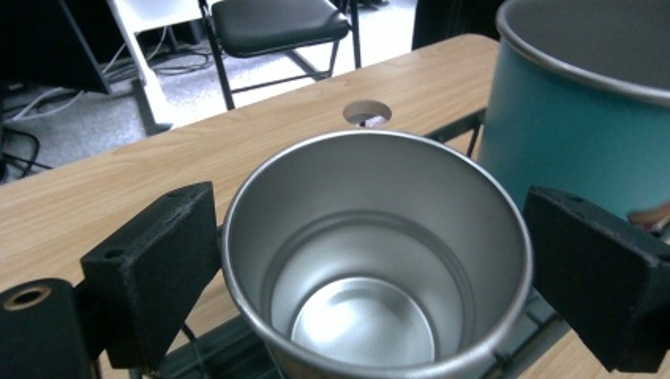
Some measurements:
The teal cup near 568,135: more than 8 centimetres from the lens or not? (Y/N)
Y
